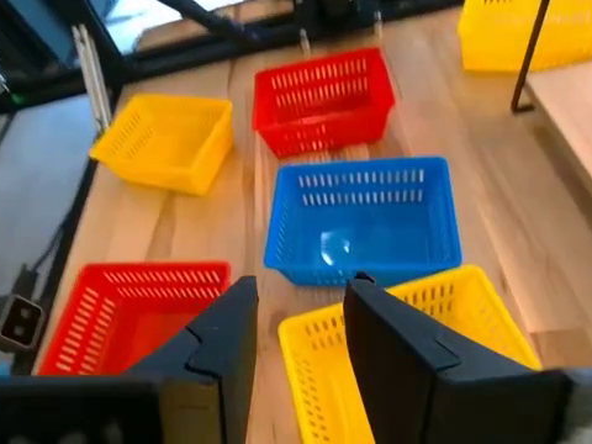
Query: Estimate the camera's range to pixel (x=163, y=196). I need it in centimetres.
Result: 47.3
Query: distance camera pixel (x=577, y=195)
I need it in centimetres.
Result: 37.9
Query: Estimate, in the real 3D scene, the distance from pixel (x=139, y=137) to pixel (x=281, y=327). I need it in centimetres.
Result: 35.3
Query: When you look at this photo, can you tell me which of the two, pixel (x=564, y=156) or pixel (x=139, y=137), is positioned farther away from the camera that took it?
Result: pixel (x=139, y=137)
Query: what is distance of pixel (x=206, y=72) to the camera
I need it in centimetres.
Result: 62.1
